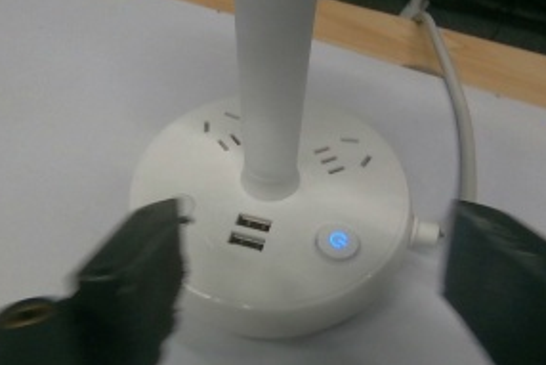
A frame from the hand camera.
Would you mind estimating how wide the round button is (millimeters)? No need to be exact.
~15 mm
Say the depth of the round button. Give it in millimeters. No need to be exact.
~155 mm
